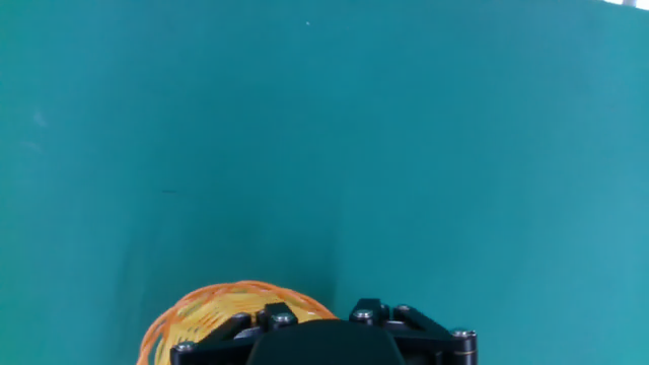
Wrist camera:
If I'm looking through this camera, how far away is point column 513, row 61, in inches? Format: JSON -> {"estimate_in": 12.2}
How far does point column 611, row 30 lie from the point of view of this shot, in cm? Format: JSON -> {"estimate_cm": 31.1}
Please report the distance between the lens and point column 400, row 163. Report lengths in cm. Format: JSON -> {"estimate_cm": 31.0}
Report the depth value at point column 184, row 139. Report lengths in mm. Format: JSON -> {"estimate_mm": 310}
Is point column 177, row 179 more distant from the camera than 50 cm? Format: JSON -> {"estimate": false}
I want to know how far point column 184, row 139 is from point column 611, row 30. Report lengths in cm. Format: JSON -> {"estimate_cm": 29.9}
